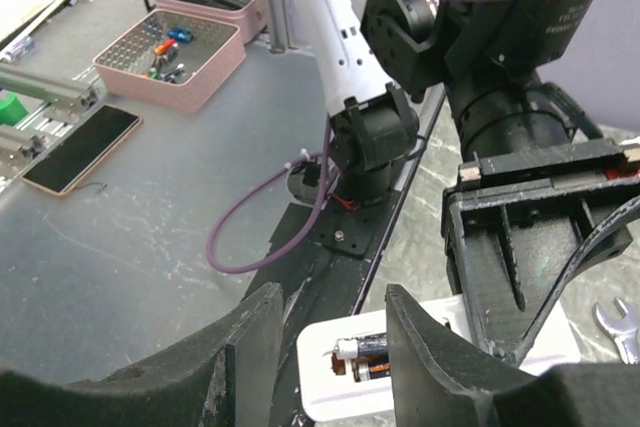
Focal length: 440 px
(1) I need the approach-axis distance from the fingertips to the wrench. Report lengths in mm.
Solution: About 140 millimetres
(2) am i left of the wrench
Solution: Yes
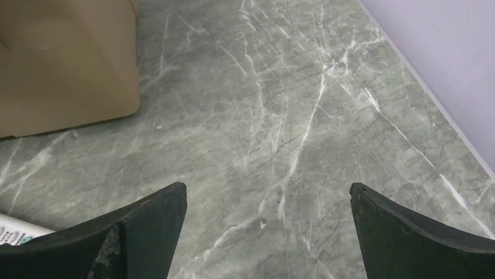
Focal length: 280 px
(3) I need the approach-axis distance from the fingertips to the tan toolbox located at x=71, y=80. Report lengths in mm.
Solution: About 93 millimetres
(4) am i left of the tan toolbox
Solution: No
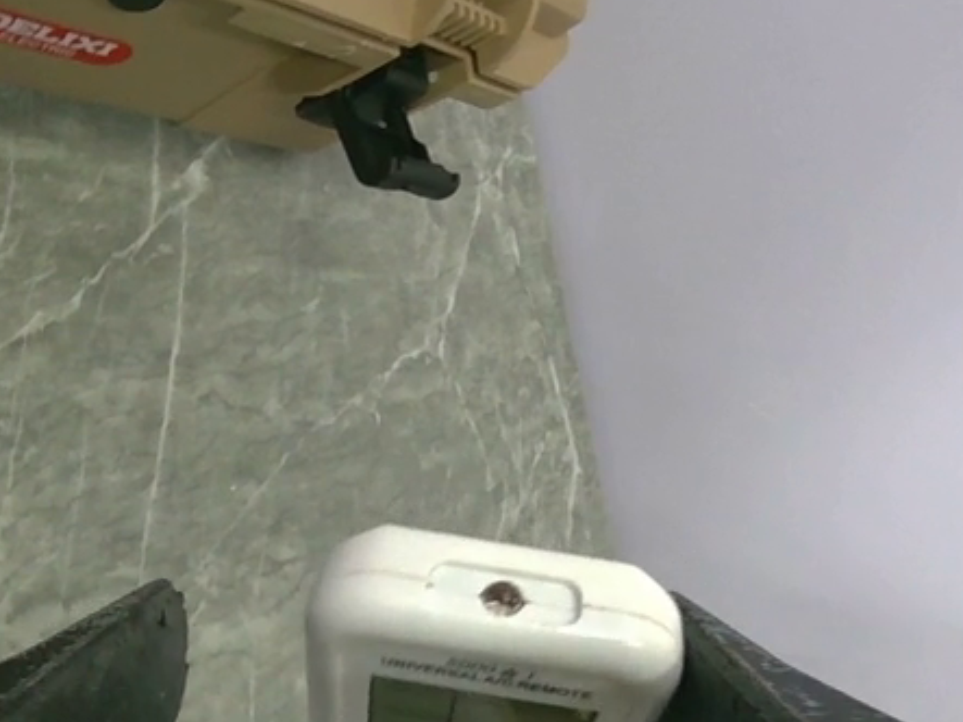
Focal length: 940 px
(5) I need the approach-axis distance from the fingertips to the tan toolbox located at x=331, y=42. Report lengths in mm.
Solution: About 318 millimetres
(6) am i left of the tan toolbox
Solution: No
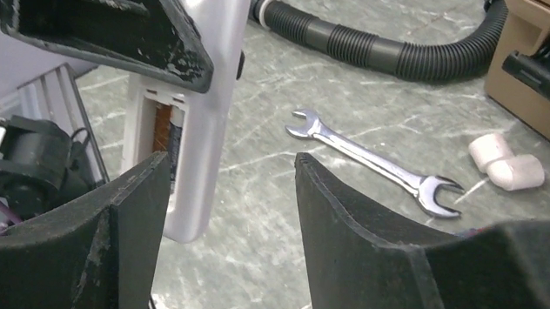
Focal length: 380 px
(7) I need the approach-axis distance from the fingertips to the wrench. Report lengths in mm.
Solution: About 123 millimetres
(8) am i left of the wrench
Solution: Yes
